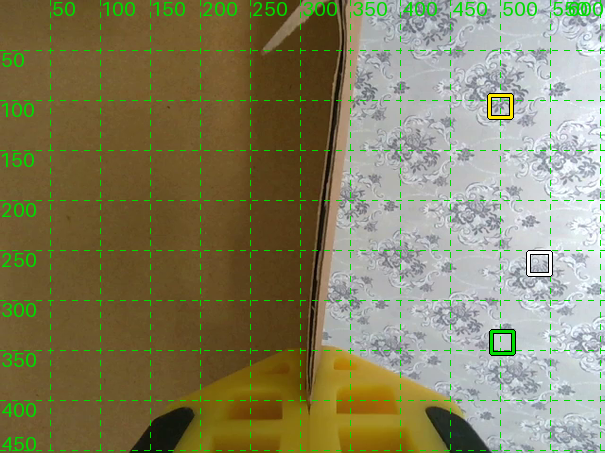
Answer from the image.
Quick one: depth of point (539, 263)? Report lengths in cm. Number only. 35.3
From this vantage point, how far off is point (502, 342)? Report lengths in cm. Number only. 38.7
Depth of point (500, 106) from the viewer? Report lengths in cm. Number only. 32.5
